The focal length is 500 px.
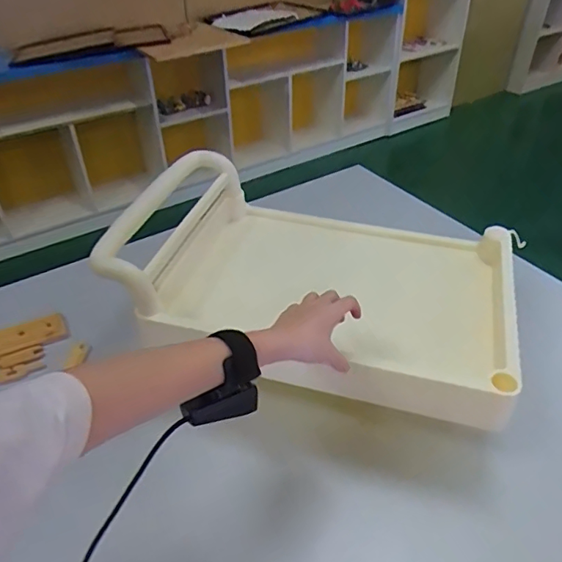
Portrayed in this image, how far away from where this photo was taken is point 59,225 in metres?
2.416

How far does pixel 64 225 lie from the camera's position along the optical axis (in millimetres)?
2458

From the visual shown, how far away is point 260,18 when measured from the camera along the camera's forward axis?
2152mm

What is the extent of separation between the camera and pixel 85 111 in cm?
228.5

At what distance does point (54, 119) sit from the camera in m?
2.100

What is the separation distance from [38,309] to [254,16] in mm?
1708

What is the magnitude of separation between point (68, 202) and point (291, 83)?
1326mm

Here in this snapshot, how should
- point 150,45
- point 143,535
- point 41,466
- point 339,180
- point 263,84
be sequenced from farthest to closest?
point 263,84 > point 150,45 > point 339,180 > point 143,535 > point 41,466

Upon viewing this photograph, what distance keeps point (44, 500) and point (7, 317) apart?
1.719 feet

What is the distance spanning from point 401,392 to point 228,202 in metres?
0.443

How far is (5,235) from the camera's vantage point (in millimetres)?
2281

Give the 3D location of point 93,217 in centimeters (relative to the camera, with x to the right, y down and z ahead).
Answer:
(-94.8, -32.1, 251.6)

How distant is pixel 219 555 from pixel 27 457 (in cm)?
32.9

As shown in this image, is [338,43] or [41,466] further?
[338,43]

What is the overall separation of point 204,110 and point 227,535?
2.326m

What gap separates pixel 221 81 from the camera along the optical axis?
2.405 m

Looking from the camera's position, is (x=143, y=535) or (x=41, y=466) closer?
(x=41, y=466)

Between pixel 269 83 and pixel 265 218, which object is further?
pixel 269 83

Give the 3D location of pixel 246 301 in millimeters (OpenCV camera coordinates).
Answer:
(-53, 32, 767)

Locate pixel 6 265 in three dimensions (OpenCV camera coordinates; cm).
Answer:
(-128.2, -7.4, 232.2)

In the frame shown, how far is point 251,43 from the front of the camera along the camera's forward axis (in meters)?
2.220

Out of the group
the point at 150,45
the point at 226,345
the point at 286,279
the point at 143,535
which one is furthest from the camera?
the point at 150,45

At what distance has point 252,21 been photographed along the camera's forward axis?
84.77 inches
